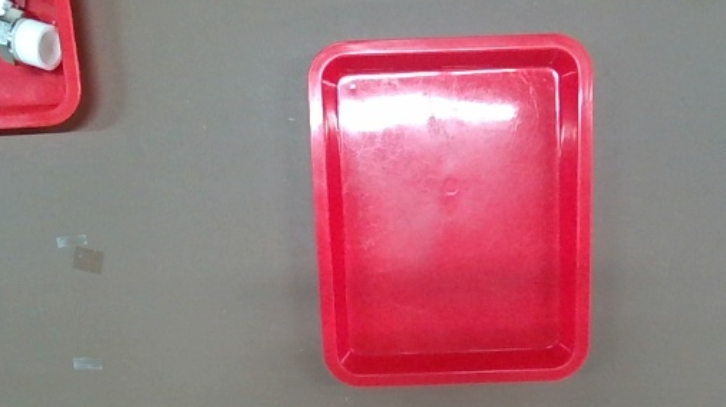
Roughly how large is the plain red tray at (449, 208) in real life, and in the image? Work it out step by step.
Physical size ≈ 33.1 cm
Edges: (449, 37), (460, 382)
Size in pixels = sqrt((460 - 449)^2 + (382 - 37)^2) = 345 px
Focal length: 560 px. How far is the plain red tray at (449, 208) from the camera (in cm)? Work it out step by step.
Distance = focal length * physical size / size in pixels = 560 * 33.1 / 345 = 53.7 cm
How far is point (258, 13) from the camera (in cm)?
53.4
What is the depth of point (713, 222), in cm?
56.2
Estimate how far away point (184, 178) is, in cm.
55.9
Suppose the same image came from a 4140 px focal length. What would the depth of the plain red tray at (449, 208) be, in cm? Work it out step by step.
Distance = focal length * physical size / size in pixels = 4140 * 33.1 / 345 = 397.2 cm
